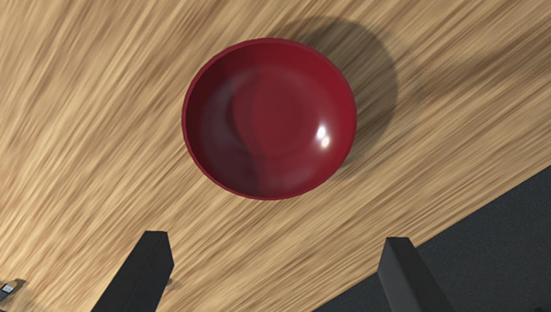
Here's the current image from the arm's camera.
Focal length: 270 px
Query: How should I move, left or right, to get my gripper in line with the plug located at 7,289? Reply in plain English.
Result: In the photo, the plug located at 7,289 is found to the left of the gripper.
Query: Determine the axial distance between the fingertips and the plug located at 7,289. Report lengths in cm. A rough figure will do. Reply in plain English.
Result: Along the gripper's pointing direction, the plug located at 7,289 lies ahead of the fingertips by 11 centimeters.
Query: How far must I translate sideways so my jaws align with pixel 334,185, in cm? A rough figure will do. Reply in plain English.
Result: The side-to-side move that centers the gripper on pixel 334,185 is 6 centimeters to the right.
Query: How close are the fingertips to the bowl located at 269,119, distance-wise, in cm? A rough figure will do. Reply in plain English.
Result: The Euclidean distance from the gripper fingertips to the bowl located at 269,119 is 13 centimeters.
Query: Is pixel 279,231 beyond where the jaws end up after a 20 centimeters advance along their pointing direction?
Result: no
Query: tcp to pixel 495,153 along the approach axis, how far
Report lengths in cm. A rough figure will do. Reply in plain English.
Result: Looking down the gripper's axis, the fingertips are behind pixel 495,153 by 15 centimeters.
